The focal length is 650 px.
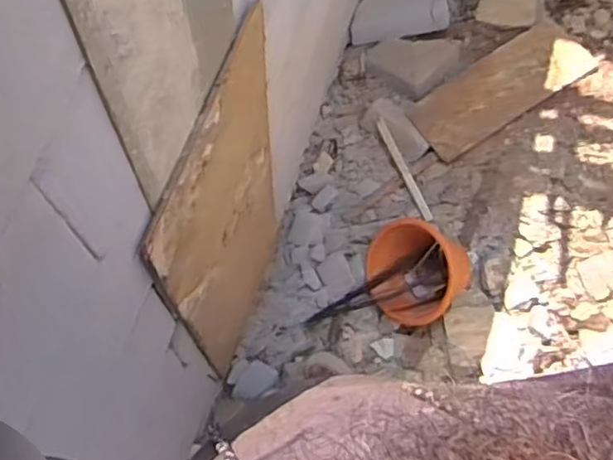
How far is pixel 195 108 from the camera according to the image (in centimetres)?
79.6

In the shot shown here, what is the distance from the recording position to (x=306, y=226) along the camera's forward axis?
6.008 ft

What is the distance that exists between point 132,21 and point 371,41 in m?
1.581

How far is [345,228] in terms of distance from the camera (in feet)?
5.781

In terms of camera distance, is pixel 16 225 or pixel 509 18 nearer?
pixel 16 225

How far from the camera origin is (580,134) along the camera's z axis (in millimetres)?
1800

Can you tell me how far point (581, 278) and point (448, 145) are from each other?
1.629 feet

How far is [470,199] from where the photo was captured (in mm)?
1807

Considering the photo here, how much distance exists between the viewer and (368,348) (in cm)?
164.3

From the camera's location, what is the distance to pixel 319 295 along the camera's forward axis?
1.722 metres

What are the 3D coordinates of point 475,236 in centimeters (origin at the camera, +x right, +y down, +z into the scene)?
(46.0, 1.8, 179.9)

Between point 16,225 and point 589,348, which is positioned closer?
point 16,225

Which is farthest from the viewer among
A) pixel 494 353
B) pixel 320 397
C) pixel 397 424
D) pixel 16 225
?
pixel 494 353

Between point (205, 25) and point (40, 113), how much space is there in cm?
31.9

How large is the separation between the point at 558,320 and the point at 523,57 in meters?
0.745

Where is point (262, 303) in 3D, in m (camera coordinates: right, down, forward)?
(-0.117, 0.195, 1.705)

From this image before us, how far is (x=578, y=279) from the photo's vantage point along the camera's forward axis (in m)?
1.749

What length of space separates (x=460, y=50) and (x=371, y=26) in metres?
0.294

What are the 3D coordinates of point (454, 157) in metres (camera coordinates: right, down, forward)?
(0.409, -0.202, 1.822)

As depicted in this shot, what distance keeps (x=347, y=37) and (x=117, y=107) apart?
1.556 meters

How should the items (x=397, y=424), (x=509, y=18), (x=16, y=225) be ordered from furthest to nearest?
(x=509, y=18)
(x=16, y=225)
(x=397, y=424)

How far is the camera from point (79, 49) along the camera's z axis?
499mm

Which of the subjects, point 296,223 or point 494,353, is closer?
point 494,353
